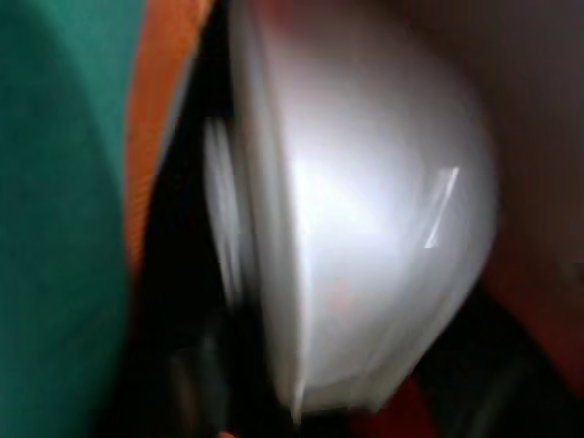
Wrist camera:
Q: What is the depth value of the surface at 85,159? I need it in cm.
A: around 4.9 centimetres
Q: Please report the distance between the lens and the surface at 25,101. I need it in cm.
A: around 4.3 centimetres
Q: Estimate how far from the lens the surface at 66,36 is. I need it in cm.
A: around 4.7 centimetres
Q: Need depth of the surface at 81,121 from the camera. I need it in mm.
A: around 48 millimetres
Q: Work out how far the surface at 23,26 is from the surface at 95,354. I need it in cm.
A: around 4.5 centimetres
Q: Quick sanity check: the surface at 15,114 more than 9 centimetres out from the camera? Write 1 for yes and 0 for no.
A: 0
